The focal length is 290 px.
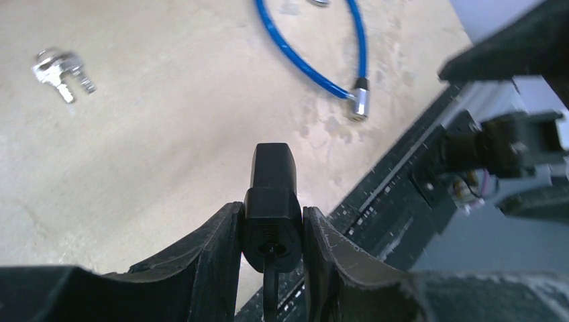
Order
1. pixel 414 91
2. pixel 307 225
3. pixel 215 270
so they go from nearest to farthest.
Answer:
pixel 215 270, pixel 307 225, pixel 414 91

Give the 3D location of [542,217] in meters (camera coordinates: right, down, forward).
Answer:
(0.119, 0.025, 0.133)

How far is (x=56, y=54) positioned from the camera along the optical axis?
10.43 inches

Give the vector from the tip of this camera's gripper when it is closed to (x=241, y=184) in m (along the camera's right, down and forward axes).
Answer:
(-0.046, 0.000, 0.181)

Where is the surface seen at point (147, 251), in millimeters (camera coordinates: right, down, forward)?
(-138, 86, 279)

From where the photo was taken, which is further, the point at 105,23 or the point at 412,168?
the point at 412,168

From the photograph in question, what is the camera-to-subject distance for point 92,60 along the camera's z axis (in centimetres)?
27.7

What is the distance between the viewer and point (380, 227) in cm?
40.7

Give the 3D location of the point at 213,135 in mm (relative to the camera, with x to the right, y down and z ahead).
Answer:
(-84, -31, 322)

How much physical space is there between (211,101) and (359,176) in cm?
22.3

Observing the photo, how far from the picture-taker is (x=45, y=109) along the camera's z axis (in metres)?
0.256

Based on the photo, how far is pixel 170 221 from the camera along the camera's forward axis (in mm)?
292

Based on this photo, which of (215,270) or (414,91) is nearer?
(215,270)

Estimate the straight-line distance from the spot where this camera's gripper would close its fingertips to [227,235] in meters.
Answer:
0.044

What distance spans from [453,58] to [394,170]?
0.282m

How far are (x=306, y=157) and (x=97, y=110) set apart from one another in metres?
0.232

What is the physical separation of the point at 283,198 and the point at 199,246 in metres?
0.046

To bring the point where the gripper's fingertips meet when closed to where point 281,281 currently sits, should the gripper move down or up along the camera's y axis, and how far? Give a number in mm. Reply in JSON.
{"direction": "down", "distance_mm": 114}

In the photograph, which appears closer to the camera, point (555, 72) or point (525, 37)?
point (525, 37)

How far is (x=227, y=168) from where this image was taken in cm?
32.4

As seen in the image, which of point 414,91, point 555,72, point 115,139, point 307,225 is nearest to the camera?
point 307,225

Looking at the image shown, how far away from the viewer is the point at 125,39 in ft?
0.961

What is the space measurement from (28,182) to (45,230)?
0.044m

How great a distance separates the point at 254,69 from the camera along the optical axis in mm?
354

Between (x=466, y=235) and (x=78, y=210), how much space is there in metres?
0.547

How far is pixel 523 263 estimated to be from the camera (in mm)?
550

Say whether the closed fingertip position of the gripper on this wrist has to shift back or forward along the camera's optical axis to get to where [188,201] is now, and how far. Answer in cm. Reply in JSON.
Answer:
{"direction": "forward", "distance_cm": 15.3}
